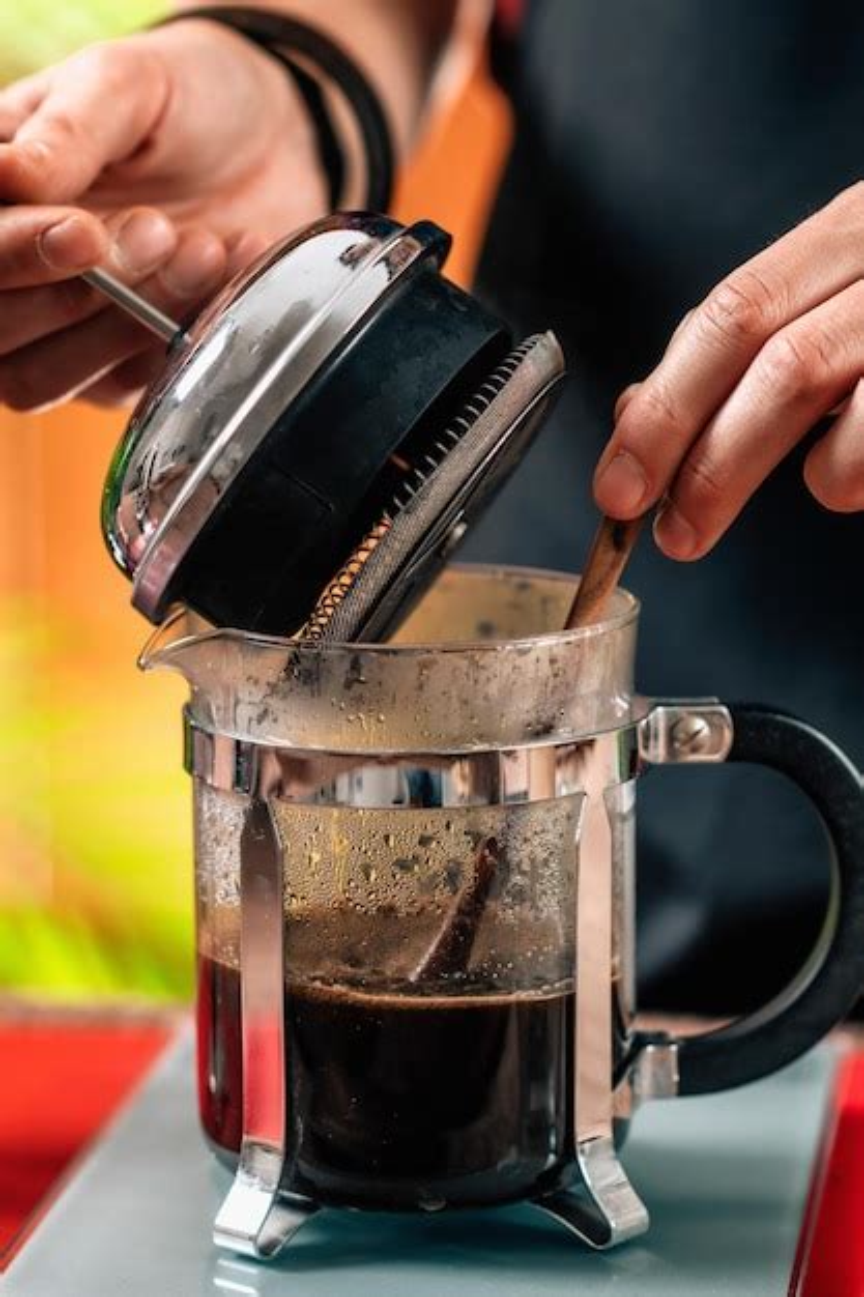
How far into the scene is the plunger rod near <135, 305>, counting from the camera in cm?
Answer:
71.3 cm.
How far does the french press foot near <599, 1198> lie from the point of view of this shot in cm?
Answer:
67.4 cm.
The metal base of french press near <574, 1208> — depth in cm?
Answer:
67.9 cm.
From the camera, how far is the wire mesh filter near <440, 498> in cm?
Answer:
63.5 cm.
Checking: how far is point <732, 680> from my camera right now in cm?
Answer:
90.4 cm.
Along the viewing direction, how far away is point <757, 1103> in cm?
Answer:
76.1 cm.
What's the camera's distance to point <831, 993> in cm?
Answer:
68.2 cm.
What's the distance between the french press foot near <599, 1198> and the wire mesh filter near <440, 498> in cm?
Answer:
16.1 cm.
